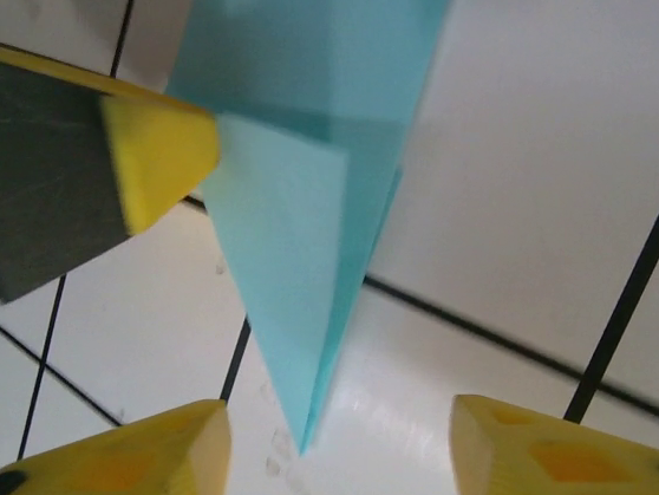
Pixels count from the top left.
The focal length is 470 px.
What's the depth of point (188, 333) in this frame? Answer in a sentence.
Relative to the camera, point (188, 333) sits at a depth of 17.5 centimetres.
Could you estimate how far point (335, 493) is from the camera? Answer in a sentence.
The camera is separated from point (335, 493) by 14.8 centimetres.
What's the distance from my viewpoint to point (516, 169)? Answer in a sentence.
From the viewpoint of this photo, point (516, 169) is 12.4 centimetres away.
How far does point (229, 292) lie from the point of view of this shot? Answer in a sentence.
Point (229, 292) sits 16.6 centimetres from the camera.
